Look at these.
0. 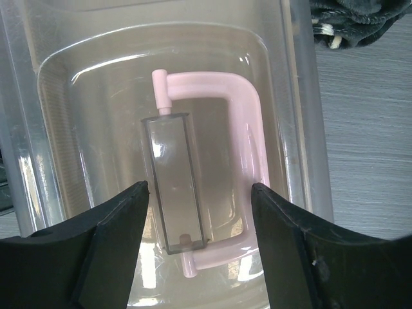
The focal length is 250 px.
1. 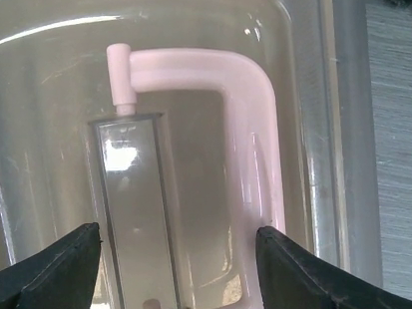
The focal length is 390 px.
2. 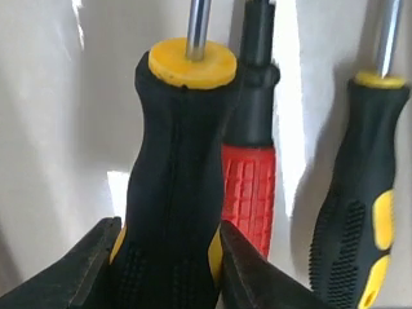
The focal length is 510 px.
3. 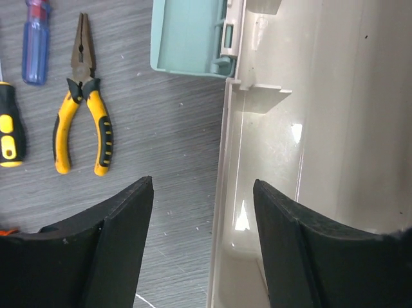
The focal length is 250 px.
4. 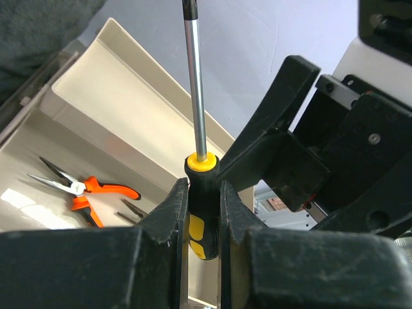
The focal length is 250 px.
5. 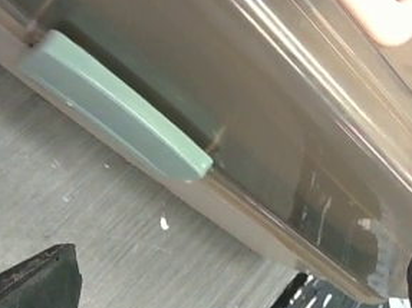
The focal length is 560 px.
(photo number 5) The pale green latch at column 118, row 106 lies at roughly 9.4 inches from the camera.
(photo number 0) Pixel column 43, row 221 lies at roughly 5.6 inches from the camera.
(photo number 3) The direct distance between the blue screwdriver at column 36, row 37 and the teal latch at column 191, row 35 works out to 7.3 inches.
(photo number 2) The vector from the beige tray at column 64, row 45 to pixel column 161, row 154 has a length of 3.0 inches.
